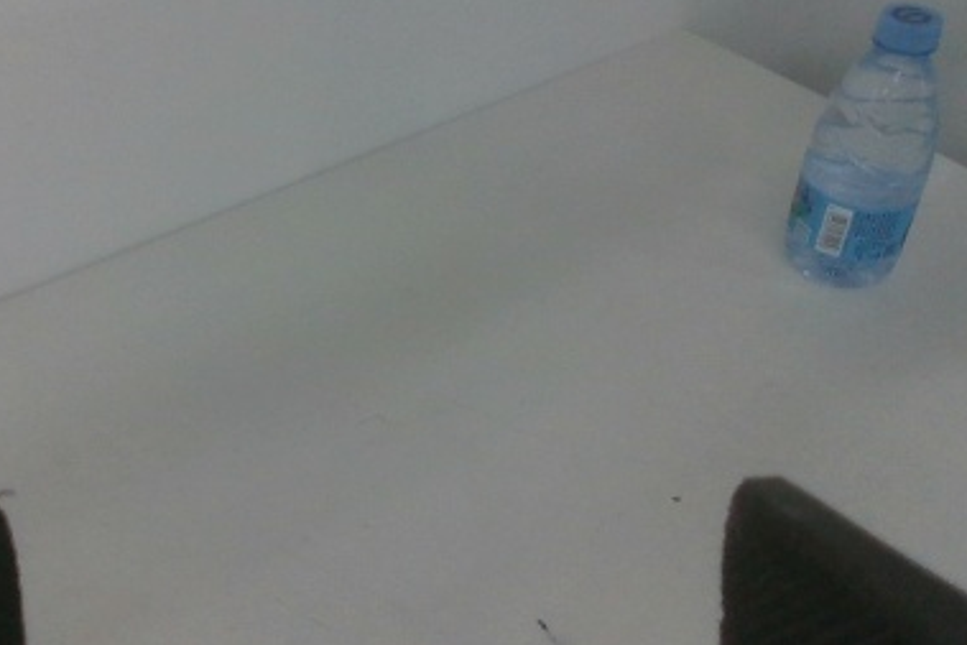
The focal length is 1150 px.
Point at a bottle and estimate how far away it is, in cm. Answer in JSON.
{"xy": [871, 154], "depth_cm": 61.7}
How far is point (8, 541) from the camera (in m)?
0.114
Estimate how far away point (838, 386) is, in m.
0.622
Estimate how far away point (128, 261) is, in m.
0.733
